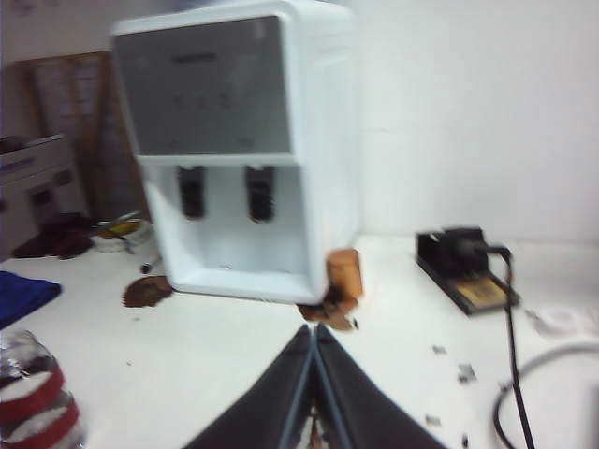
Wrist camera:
1. Let me know the depth of point (460, 166). [cm]
70.5
2. Tell me the distance between point (105, 399) and point (416, 359). [cm]
35.0
3. How far apart are point (446, 124) and point (144, 134) in real space, point to point (cm)?
45.6
4. how far past point (416, 359) is point (399, 246), depth-wise
[cm]
26.2
5. Point (460, 166) is how far from point (399, 246) (cm)?
16.8
6. what depth is point (144, 134) at
[cm]
55.4
